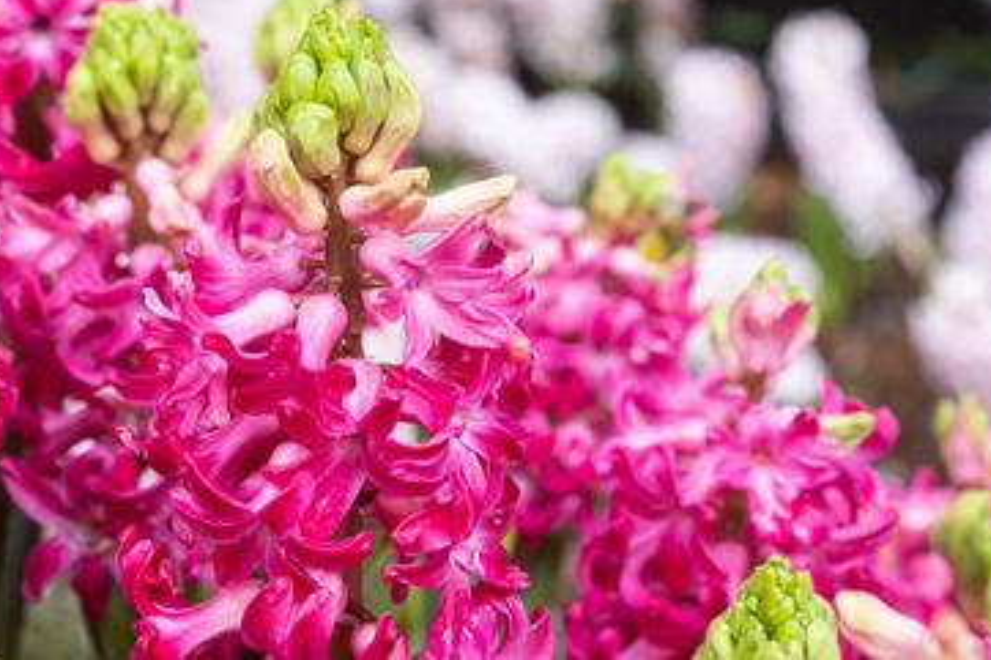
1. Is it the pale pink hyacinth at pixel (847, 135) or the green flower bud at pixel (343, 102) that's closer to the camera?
the green flower bud
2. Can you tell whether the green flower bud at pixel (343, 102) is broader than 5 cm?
no
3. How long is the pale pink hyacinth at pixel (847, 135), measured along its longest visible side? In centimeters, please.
14.1 cm
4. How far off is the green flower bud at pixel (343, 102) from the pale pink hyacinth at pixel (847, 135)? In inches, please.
46.2 in
